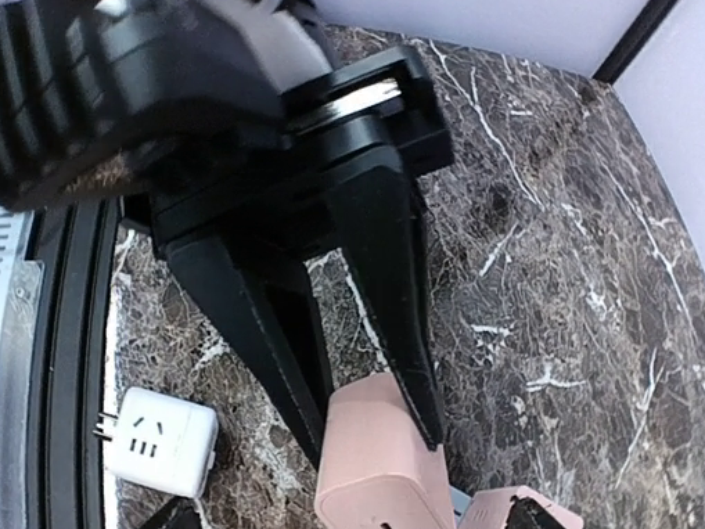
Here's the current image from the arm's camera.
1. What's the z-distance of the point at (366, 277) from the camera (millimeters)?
116 millimeters
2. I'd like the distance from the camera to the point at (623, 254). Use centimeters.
49.8 centimeters
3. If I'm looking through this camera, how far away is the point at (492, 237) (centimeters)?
45.5 centimeters
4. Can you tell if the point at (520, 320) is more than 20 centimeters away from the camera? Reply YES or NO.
YES
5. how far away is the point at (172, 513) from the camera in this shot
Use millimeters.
80 millimeters
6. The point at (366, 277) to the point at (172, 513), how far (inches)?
2.7 inches
